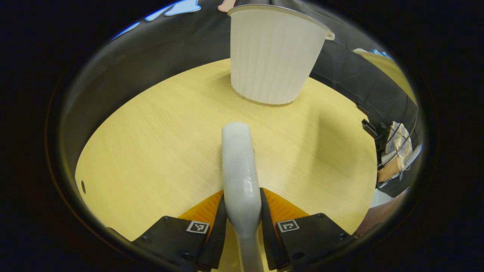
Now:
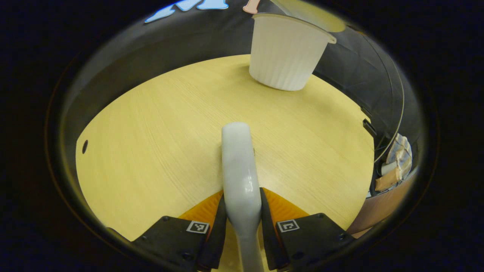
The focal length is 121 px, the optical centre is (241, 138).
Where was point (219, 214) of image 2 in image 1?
on the gripper
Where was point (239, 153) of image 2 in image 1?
moved
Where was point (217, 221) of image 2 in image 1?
on the gripper
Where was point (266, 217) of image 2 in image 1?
on the gripper
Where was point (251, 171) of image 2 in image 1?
moved
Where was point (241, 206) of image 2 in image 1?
moved
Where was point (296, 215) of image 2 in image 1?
on the gripper
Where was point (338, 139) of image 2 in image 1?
hidden
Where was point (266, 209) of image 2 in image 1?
on the gripper
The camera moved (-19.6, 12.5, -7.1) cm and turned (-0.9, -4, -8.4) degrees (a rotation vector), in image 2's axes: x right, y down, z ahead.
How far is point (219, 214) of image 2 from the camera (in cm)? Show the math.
Match in image 1: it moves with the camera, so can't triangulate
Depth by eye: about 8.5 cm
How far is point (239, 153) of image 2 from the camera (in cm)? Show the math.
Match in image 1: it moved, so can't triangulate
Depth by eye: about 12.5 cm
